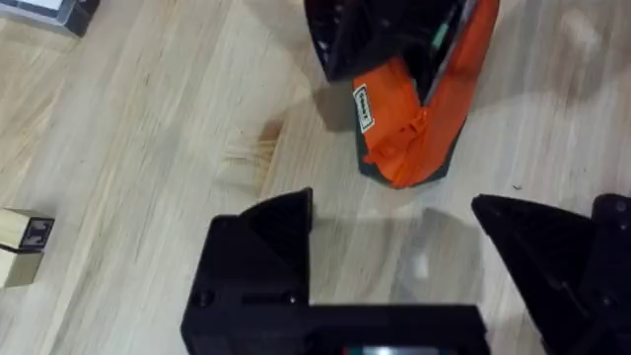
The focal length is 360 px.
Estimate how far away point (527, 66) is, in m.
0.34
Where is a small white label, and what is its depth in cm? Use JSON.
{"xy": [367, 121], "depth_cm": 29.6}
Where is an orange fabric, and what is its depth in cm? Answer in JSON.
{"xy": [412, 133], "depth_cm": 25.3}
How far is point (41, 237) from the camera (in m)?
0.33
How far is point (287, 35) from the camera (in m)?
0.36
